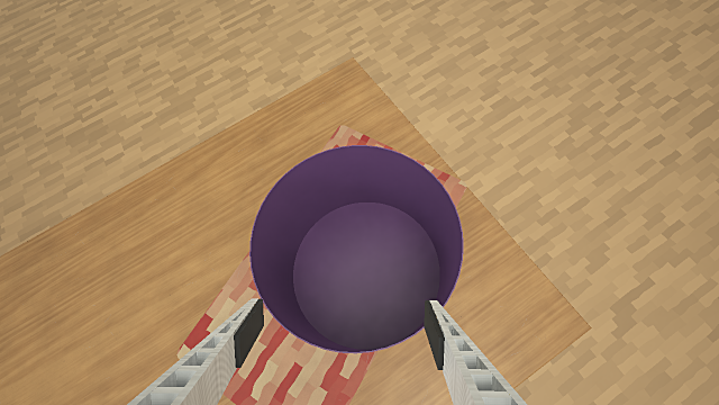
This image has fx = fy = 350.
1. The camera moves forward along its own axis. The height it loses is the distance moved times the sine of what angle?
67 deg
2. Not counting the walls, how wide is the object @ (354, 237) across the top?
9.5 inches
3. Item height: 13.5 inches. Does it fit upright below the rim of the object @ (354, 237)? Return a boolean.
false
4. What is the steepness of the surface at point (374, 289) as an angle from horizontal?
0 deg
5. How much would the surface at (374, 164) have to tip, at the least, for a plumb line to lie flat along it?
1 deg
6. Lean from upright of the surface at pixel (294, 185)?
1 deg
